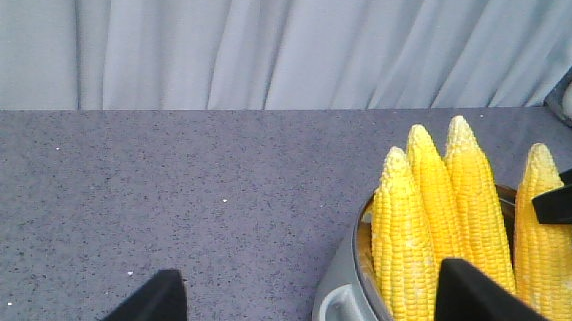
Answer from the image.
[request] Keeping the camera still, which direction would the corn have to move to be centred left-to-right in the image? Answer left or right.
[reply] left
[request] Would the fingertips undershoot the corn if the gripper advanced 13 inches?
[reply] no
